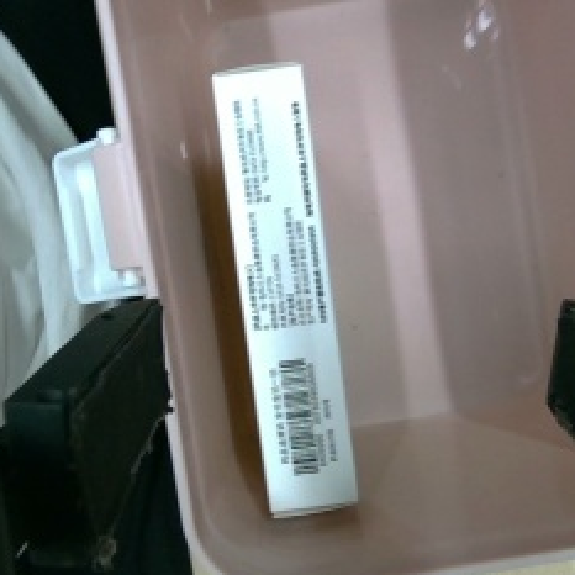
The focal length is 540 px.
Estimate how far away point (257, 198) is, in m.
0.17
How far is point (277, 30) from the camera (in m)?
0.26
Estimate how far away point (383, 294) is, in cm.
26.3
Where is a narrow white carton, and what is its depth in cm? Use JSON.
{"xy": [282, 285], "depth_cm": 16.8}
